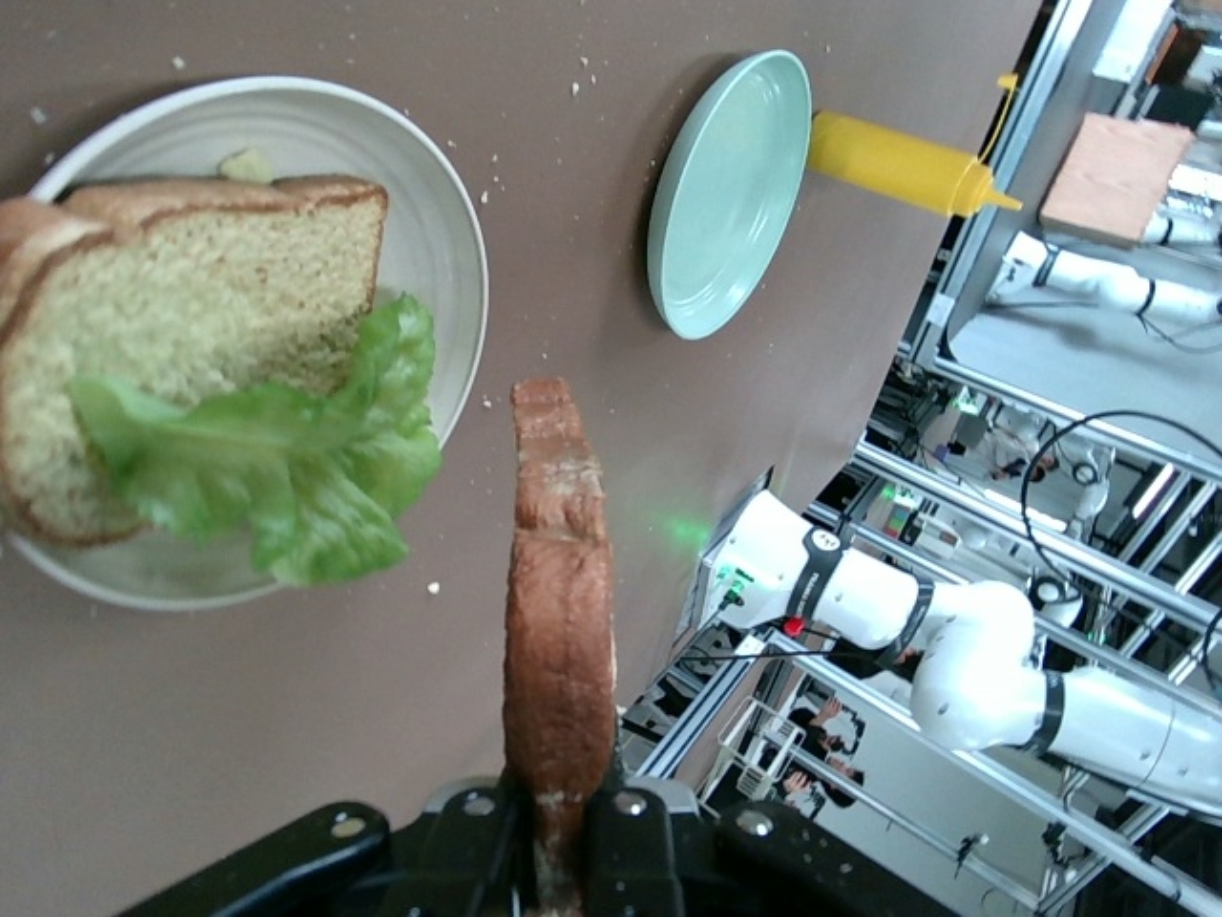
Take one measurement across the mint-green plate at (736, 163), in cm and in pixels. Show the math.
Actual size: about 18.9 cm
Edges: (674, 332), (779, 51)
Size in pixels = sqrt((779 - 674)^2 + (332 - 51)^2) = 300 px
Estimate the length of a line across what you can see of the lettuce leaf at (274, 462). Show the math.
Actual size: about 9.9 cm
Edges: (123, 500), (429, 425)
Size in pixels = sqrt((429 - 123)^2 + (500 - 425)^2) = 315 px
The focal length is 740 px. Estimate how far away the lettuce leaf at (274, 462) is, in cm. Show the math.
Depth = focal length * actual size / size in pixels = 740 * 9.9 / 315 = 23.3 cm
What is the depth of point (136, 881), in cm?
36.1
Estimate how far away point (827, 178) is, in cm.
70.5
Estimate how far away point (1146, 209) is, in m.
2.31
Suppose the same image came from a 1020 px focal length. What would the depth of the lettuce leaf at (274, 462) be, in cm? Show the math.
Depth = focal length * actual size / size in pixels = 1020 * 9.9 / 315 = 32.1 cm
